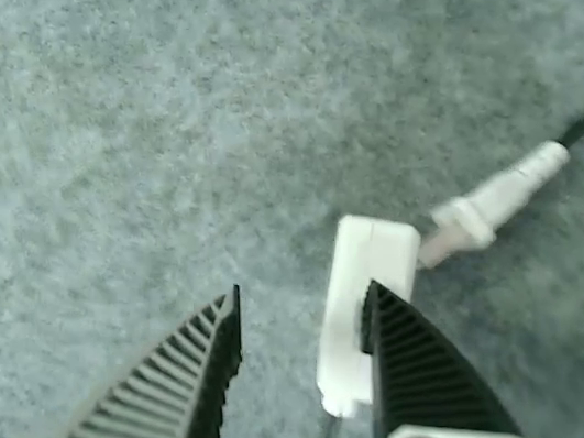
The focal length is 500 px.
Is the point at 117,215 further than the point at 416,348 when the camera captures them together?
Yes

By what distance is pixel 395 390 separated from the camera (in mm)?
90

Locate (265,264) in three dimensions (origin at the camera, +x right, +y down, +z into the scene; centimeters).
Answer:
(-0.8, 1.5, 16.0)

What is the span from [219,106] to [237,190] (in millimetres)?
28

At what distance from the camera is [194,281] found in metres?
0.163

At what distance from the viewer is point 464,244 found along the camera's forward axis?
13.8 centimetres

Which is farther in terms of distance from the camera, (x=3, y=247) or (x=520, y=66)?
(x=3, y=247)

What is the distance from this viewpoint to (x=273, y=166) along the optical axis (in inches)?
6.29

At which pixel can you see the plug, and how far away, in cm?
[495,204], 13.5 cm

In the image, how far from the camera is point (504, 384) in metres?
0.149

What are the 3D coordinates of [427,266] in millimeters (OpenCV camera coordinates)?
(41, 14, 149)

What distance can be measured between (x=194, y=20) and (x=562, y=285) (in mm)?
142

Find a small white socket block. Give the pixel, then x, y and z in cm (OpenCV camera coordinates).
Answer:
(345,311), at (1.4, 2.5, 13.2)

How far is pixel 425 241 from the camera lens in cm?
14.7

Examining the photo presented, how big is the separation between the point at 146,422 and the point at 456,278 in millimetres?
103

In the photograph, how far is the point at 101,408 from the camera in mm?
84

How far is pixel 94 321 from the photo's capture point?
6.57 inches

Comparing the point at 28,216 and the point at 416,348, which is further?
the point at 28,216

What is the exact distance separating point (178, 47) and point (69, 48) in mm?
38
